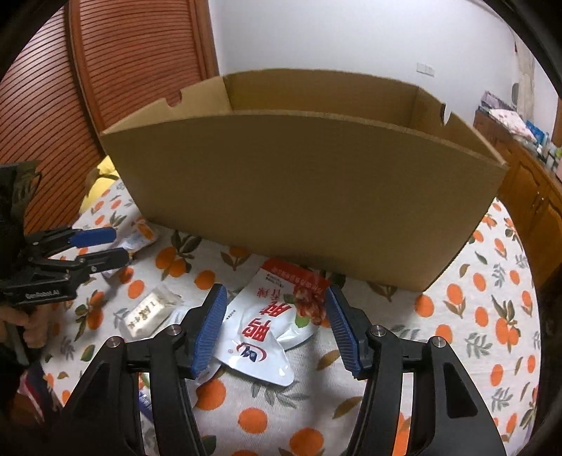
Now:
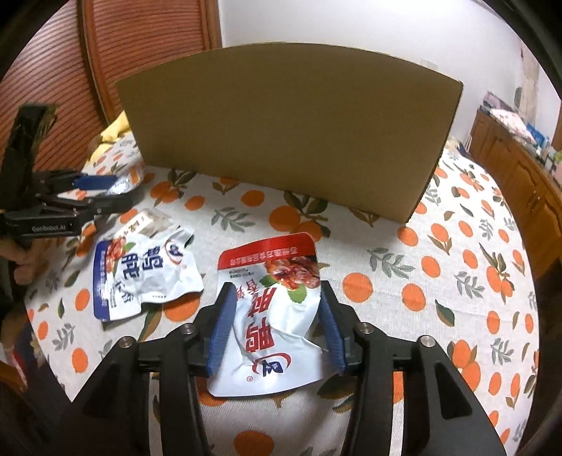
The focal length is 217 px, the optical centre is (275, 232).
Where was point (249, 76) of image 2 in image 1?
[257, 153]
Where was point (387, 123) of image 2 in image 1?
[419, 214]
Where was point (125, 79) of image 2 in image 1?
[110, 135]
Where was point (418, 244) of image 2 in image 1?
[433, 313]
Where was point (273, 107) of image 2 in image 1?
[288, 190]
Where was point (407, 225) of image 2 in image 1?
[425, 292]
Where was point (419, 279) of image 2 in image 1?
hidden
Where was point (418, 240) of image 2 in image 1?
[434, 308]
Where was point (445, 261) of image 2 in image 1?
[457, 326]
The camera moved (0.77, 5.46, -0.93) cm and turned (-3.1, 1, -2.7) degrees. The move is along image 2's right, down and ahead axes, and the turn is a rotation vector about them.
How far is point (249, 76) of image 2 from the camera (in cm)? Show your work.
Match in image 1: (257, 153)
Lens distortion: too large to triangulate
Estimated depth ≈ 11.4 cm
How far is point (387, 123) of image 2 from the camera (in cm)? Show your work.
Match in image 1: (419, 214)
Lens distortion: too large to triangulate
Estimated depth ≈ 10.7 cm
